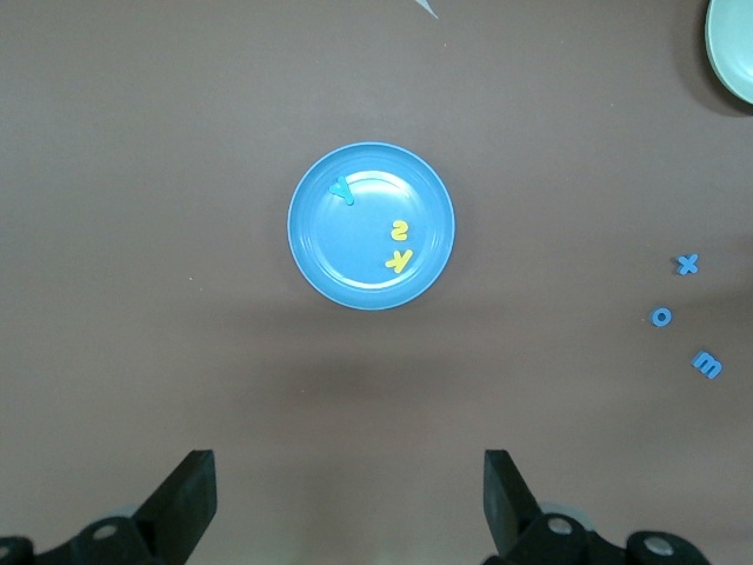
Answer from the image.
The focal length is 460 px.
1. Roughly where is the blue plus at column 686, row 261 relative to the camera, in m? Use x right, y down, z forward for the axes and give x, y, z.
(0.390, -0.033, 0.576)
